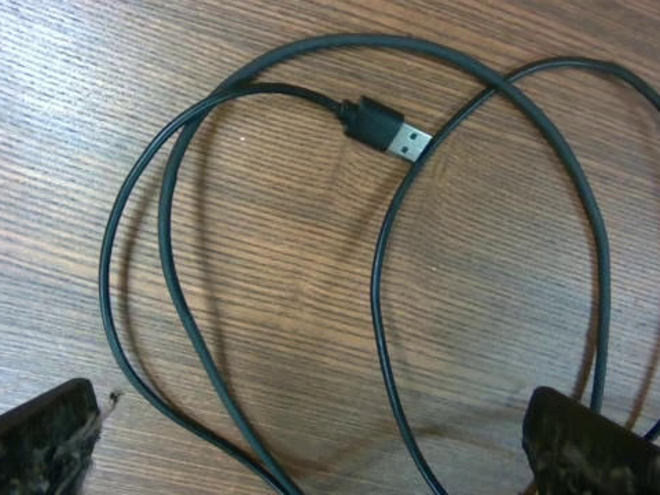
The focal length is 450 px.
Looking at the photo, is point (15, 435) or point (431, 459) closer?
point (15, 435)

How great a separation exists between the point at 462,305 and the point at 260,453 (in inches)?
3.94

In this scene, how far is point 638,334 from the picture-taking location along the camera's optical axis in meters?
0.19

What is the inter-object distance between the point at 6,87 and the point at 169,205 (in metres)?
0.07

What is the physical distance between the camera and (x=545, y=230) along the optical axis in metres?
0.18

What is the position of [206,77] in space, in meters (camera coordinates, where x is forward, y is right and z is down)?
(0.156, -0.043, -0.060)

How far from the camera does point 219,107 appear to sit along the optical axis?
0.16 meters

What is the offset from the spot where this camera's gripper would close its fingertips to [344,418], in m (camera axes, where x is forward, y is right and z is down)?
(0.088, 0.010, 0.036)

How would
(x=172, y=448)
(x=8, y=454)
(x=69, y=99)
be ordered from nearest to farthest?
(x=8, y=454) < (x=69, y=99) < (x=172, y=448)

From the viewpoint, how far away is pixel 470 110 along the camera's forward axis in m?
0.17

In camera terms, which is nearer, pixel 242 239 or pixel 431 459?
pixel 242 239

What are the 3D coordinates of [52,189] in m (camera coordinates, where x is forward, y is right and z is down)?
(0.155, -0.099, -0.021)

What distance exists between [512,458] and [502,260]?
0.09 m

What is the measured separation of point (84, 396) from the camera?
8.8 centimetres

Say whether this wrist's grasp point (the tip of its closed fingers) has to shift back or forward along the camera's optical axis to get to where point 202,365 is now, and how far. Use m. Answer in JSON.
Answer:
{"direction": "forward", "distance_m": 0.072}

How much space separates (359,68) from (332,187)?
0.145 ft

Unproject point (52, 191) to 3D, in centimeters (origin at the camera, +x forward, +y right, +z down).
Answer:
(15.5, -9.9, -2.0)

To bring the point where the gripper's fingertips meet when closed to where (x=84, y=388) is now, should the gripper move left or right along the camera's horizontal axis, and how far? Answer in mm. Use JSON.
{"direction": "left", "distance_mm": 46}

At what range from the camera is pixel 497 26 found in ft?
0.54

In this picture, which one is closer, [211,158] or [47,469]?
[47,469]

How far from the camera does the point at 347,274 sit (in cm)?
17.3

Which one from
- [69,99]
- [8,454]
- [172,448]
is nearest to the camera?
[8,454]

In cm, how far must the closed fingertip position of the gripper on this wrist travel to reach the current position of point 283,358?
8.2

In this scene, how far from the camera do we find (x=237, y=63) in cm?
15.6

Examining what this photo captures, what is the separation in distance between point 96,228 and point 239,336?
6.6cm

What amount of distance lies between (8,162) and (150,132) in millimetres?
50

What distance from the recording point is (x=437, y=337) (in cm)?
18.2
